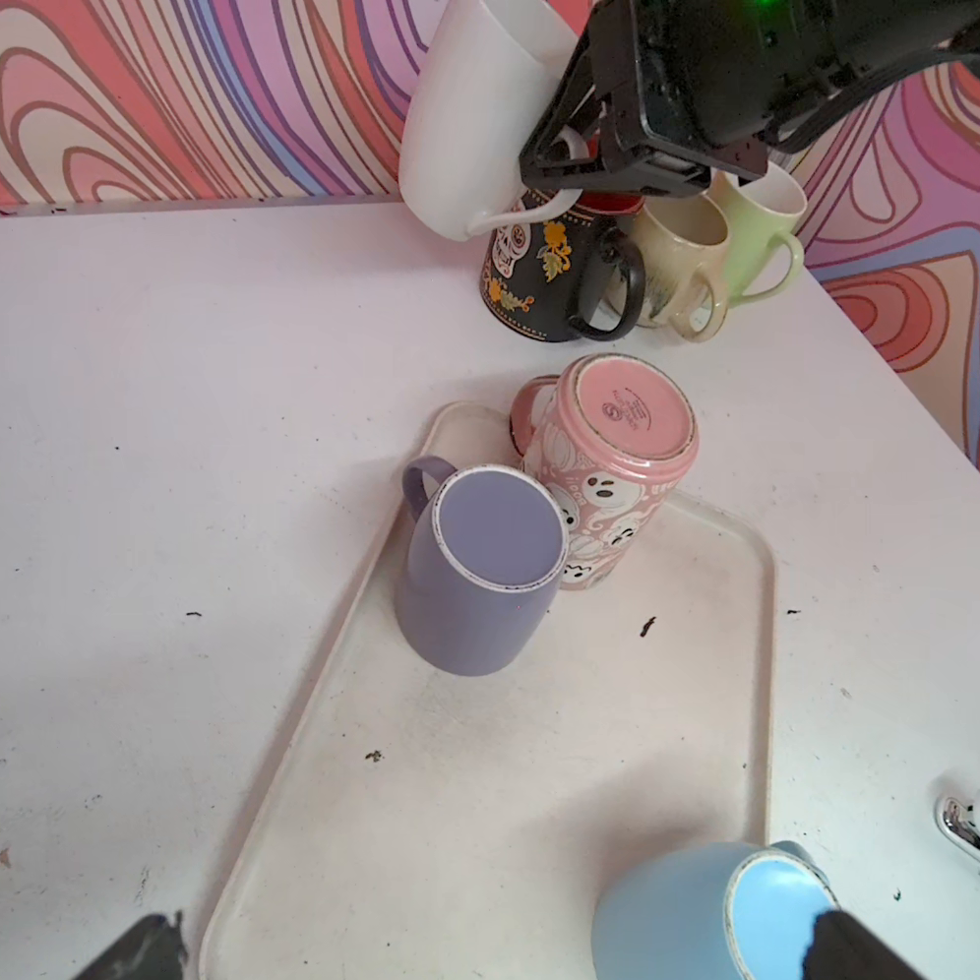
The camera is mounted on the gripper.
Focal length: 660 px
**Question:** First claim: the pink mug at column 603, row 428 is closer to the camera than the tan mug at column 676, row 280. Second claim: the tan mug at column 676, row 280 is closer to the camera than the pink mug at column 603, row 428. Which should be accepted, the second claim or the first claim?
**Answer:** The first claim.

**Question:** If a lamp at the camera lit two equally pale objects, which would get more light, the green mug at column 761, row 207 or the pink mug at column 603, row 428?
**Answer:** The pink mug.

